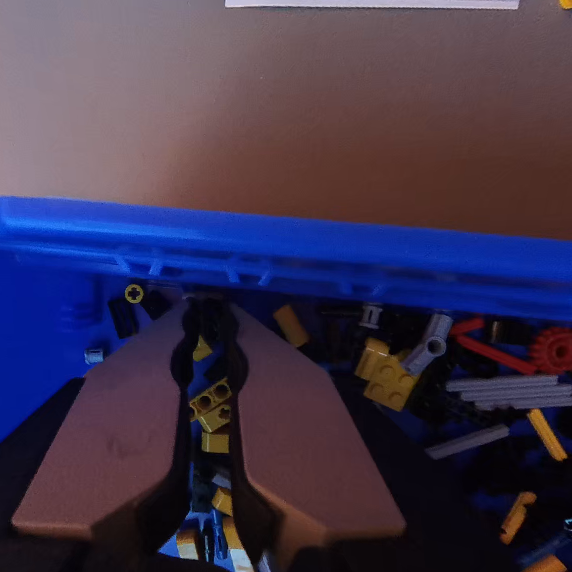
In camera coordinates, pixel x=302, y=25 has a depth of 16.1 centimeters.
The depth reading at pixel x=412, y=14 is 16.5 centimeters.
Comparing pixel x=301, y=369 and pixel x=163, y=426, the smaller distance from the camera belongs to pixel x=163, y=426.
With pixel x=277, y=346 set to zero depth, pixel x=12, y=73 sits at 4.3 centimeters.
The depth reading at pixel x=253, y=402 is 8.6 centimeters.
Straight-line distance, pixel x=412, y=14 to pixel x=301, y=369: 13.6 centimeters.
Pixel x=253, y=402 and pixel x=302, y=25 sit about 13.9 centimeters from each other.
